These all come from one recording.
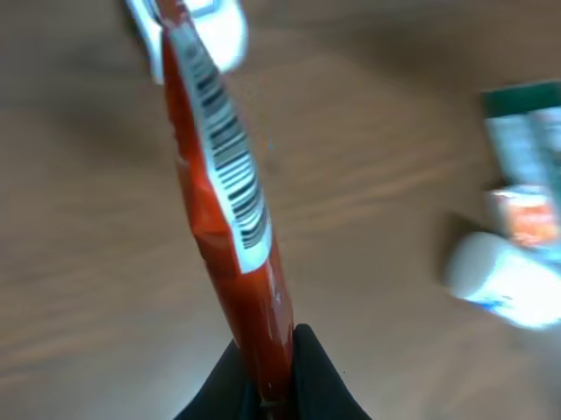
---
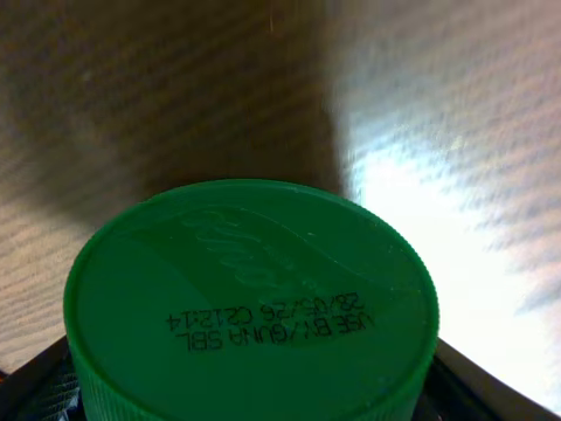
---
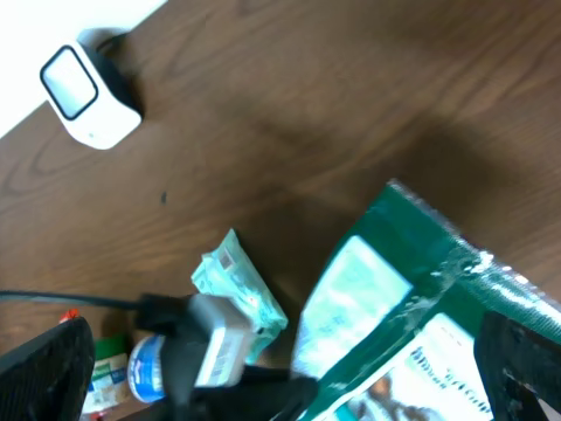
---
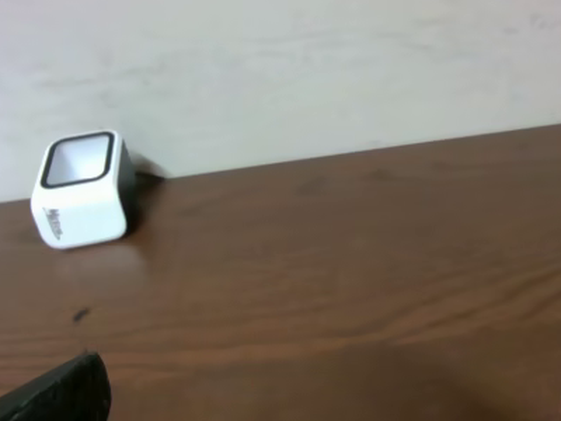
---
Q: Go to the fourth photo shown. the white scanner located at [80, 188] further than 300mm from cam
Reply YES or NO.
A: YES
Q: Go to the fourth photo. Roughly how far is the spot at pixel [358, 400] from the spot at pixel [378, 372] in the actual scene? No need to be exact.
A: about 25mm
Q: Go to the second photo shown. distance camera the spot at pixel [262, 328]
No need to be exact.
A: about 65mm
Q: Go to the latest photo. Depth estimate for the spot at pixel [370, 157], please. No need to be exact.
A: about 585mm
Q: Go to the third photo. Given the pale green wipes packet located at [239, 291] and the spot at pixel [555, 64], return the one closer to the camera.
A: the spot at pixel [555, 64]
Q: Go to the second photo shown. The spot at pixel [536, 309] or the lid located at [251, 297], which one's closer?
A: the lid located at [251, 297]
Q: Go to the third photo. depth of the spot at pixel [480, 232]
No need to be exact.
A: about 348mm
